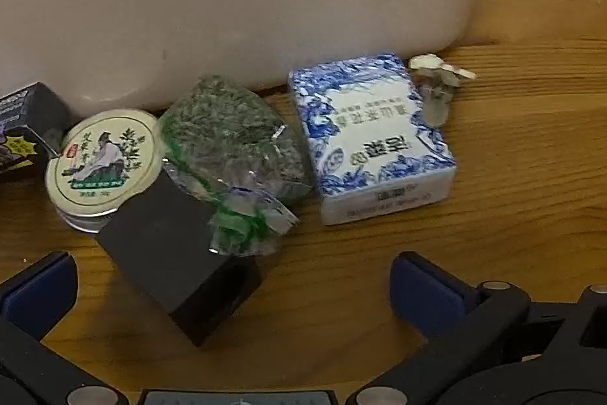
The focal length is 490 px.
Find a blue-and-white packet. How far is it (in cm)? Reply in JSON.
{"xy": [369, 134], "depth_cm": 16.6}
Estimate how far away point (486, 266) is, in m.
0.149
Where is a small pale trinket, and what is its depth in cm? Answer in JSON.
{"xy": [438, 75], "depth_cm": 17.5}
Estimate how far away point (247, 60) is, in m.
0.188
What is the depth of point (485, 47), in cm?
21.6
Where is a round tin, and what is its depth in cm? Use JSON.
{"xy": [103, 161], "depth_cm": 18.1}
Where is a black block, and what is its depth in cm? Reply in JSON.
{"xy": [179, 253], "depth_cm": 13.8}
